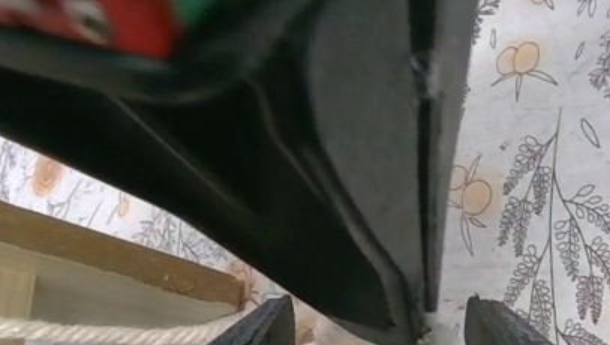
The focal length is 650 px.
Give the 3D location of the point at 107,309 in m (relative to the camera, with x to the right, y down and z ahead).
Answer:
(-0.068, 0.048, 0.231)

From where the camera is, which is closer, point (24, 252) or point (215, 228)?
point (215, 228)

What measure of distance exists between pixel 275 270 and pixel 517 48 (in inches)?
5.39

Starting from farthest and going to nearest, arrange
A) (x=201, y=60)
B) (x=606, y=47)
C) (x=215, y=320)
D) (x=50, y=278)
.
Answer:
(x=215, y=320) > (x=50, y=278) > (x=606, y=47) > (x=201, y=60)

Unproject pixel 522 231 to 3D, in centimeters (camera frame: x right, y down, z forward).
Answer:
(6.3, 1.7, 18.0)

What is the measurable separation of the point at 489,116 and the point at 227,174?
14.0cm

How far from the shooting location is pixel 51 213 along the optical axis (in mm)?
393

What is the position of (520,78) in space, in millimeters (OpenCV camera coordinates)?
(68, -30, 200)

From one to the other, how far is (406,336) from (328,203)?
2.03 inches

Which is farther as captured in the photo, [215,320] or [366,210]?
[215,320]

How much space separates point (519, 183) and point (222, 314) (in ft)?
0.413

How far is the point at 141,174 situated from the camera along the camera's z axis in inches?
3.67

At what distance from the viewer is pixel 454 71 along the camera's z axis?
3.16 inches

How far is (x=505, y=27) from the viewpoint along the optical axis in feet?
0.695

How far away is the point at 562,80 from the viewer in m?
0.189

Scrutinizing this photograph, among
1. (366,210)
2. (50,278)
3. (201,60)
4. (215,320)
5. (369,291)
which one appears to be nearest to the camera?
(201,60)

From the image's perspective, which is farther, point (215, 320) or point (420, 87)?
point (215, 320)

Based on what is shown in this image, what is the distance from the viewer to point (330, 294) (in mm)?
102

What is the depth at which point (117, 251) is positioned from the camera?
0.214m

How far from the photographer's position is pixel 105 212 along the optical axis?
34.9 cm

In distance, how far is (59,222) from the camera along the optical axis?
0.203m

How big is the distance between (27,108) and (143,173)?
1.6 centimetres
